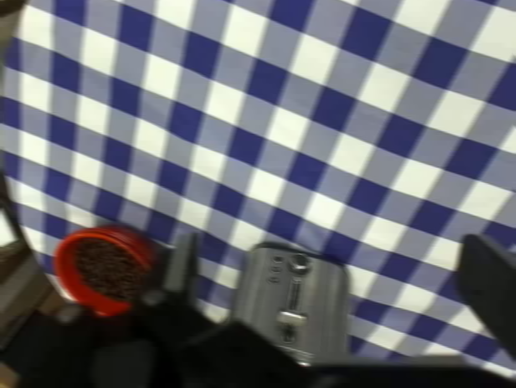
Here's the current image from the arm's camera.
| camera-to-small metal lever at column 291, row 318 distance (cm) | 52.3 |
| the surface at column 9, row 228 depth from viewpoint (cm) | 99.0 |
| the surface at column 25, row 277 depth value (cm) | 145.6 |
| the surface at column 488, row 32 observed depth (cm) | 46.8 |
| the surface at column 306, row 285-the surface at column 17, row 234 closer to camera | surface at column 306, row 285 |
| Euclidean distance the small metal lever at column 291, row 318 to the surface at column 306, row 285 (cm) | 7.1 |
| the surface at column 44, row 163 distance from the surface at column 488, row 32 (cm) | 57.5 |
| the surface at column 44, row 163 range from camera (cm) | 66.6 |
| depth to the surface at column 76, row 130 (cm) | 62.4 |
